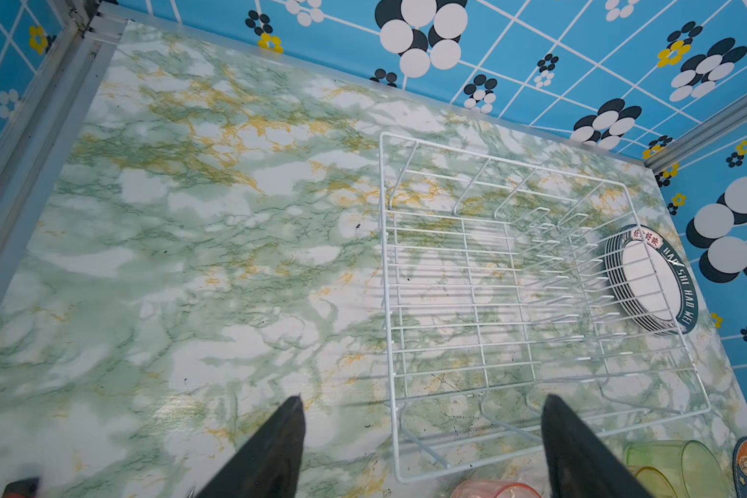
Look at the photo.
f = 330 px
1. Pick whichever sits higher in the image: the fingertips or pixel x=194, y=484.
The fingertips.
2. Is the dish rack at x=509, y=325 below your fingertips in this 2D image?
No.
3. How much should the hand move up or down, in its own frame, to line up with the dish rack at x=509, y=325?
26.3 cm down.
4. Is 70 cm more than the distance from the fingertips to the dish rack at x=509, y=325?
Yes.
